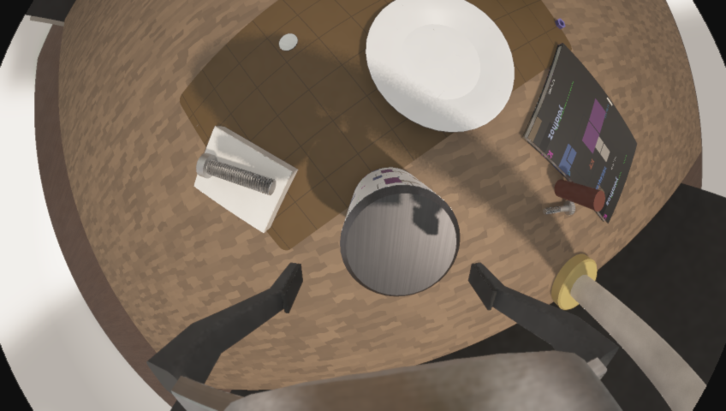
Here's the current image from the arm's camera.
Along the optical axis, what's the offset from the can at (398, 235) to the coin at (288, 42)?

6.7 cm

How far back from the lens is the box at (240, 196)?

22.6 cm

Give me the range from the camera to the bolt at (234, 175).

20.2 cm

Can you tell me whether the spot at pixel (257, 342) or the plate at (440, 63) is closer to the camera?

the plate at (440, 63)

How far off is the cylinder at (580, 194) from whoever took this picture?

18.7 cm

If I'm looking through this camera, how far away is the book at (581, 130)?

20.1 cm

What's the distance to the spot at pixel (200, 77) from the camera position?

21.3 cm

